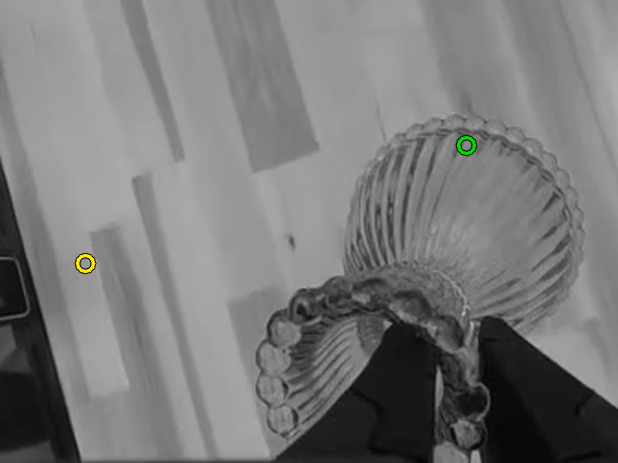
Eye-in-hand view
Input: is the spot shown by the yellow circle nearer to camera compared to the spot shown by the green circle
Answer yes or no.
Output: no
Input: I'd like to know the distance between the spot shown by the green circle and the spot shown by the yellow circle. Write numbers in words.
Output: thirty-six centimetres
